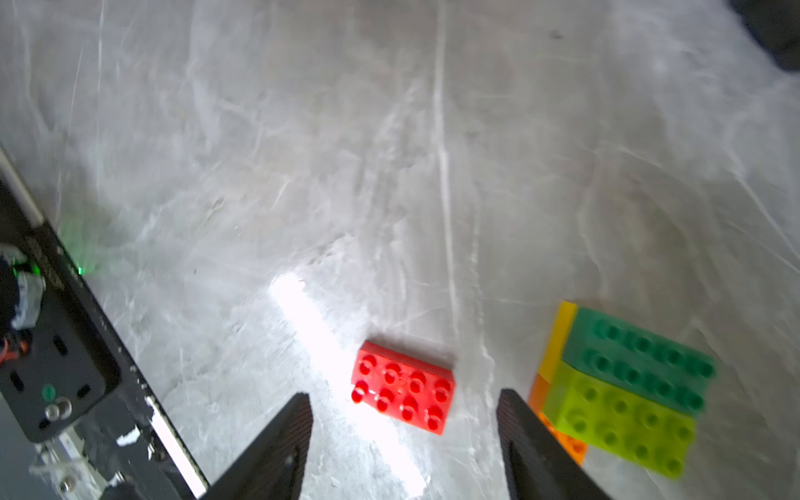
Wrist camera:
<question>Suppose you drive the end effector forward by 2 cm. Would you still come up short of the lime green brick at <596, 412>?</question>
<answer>Yes</answer>
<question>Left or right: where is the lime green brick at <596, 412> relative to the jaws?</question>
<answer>My answer: right.</answer>
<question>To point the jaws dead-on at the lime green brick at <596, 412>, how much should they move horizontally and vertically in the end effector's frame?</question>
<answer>It's 10.4 cm to the right and 5.0 cm down in the gripper's frame.</answer>
